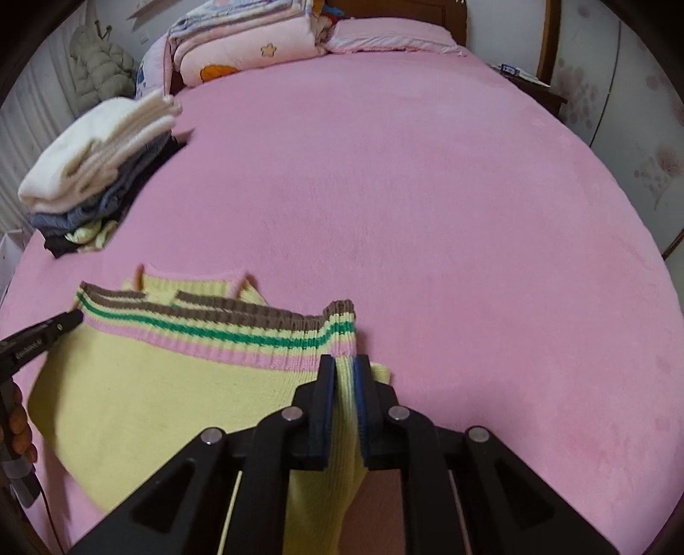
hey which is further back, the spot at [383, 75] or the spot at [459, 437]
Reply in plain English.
The spot at [383, 75], I'd say.
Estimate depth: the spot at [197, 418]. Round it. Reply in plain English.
Somewhere near 12 cm.
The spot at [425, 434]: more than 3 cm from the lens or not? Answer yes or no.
yes
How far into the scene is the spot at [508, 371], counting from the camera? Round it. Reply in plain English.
13 cm.
